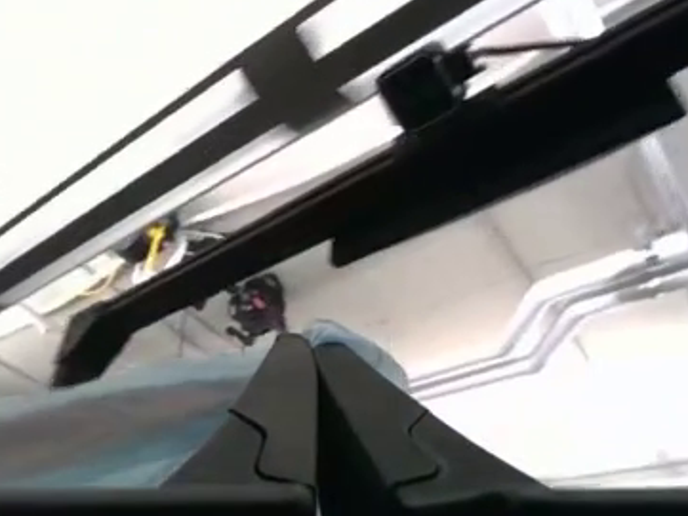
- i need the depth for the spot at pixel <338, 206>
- 18.5 inches
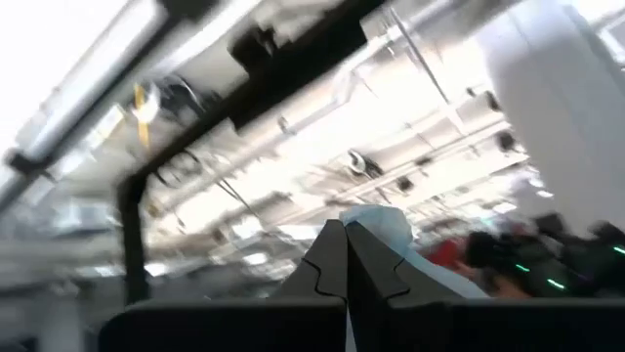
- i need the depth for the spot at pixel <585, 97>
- 86.8 inches
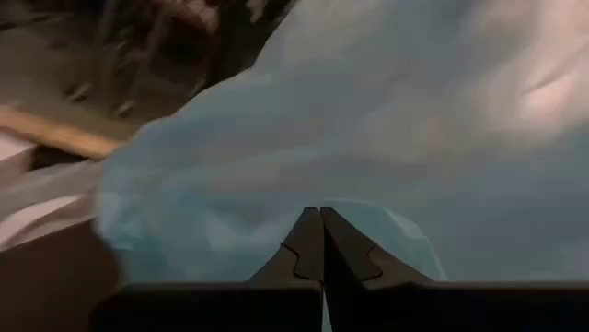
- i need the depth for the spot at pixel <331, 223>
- 3.5 inches
